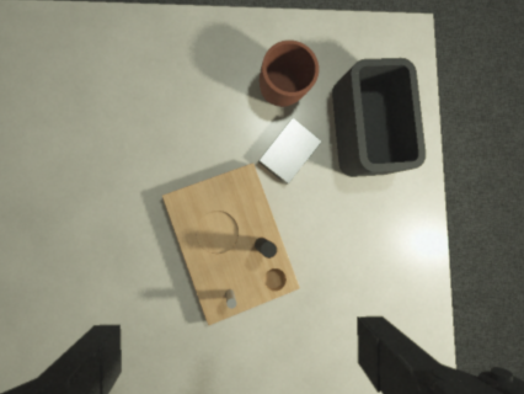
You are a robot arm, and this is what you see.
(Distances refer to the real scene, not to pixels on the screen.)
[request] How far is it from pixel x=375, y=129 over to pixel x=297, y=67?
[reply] ~12.5 cm.
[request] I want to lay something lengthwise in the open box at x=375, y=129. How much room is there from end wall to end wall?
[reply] ~10.8 cm.
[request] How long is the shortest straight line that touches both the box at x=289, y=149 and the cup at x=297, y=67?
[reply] ~1.6 cm.
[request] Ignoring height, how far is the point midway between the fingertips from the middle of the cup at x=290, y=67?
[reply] ~21.8 cm.
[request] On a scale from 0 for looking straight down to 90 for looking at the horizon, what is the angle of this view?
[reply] ~9 deg.
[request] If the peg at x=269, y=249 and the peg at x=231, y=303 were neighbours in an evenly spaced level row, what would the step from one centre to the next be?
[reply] ~6.5 cm.
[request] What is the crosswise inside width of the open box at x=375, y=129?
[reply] ~5.9 cm.
